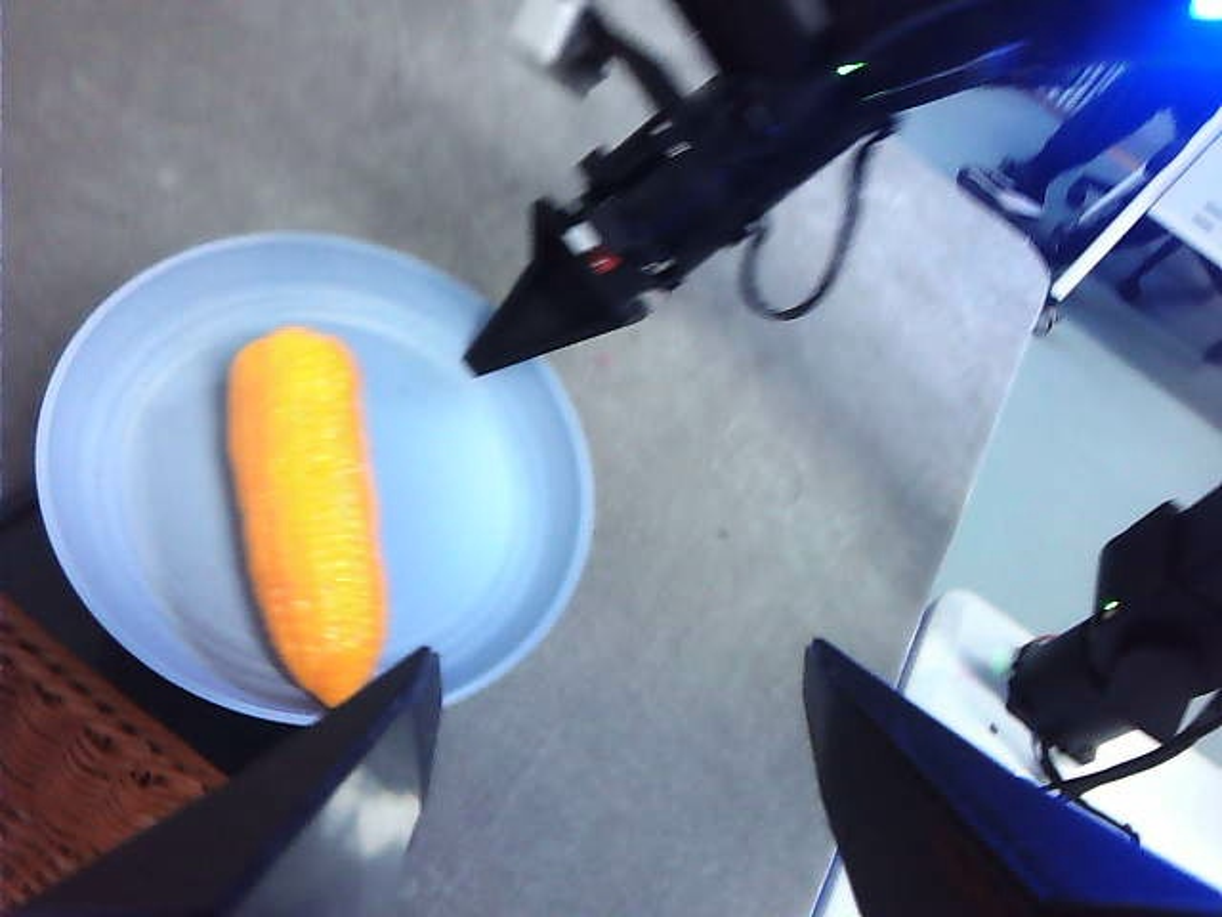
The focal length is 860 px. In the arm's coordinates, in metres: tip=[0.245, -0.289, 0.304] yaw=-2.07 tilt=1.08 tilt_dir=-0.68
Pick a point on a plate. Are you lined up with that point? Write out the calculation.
Plate: pixel (485, 478)
Where the gripper would land if it went straight down: below the image
Gap right in the image ≈ 0.002 m
Gap up in the image ≈ 0.220 m
Image right, in the arm's axes = (cos(yaw), sin(yaw)) = (cos(-2.07), sin(-2.07)) = (-0.479, -0.878)
Image up, in the arm's axes = (-sin(yaw), cos(yaw)) = (0.878, -0.479)
Move = gap right × image right + gap up × image up = 0.002 × (-0.479, -0.878) + 0.220 × (0.878, -0.479) = (0.192, -0.107) m
New position = tip + move = (0.245, -0.289) + (0.192, -0.107) = (0.437, -0.396) m
Length of the move = √(0.192² + (-0.107)²) = 0.220 m
Lined up (within 0.02 m)? 0.220 ≥ 0.02, so no
